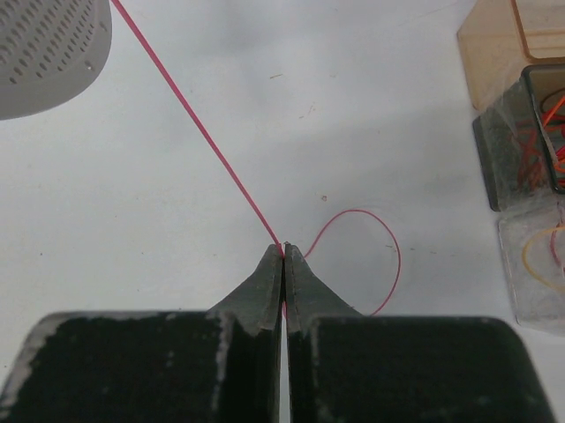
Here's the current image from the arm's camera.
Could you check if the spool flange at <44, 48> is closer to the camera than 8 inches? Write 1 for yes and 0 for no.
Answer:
1
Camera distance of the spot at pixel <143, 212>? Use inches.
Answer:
The camera is 9.6 inches from the spot at pixel <143, 212>.
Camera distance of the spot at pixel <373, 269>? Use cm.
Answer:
Close to 23.9 centimetres.
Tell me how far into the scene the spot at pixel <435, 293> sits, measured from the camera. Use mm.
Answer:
It's 236 millimetres away.
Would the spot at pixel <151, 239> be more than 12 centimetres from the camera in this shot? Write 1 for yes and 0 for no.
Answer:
1
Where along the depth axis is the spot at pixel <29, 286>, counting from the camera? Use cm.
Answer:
Estimated at 23.2 centimetres.
